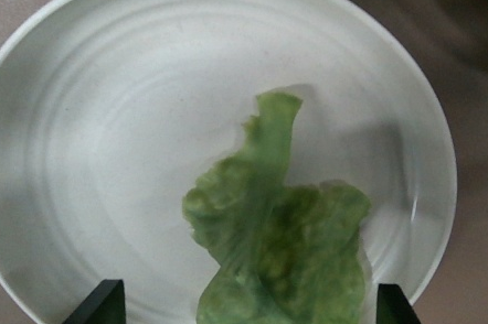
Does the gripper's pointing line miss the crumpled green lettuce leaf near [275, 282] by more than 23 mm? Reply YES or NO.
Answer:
NO.
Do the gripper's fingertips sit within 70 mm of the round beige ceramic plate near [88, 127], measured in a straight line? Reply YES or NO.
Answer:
NO.
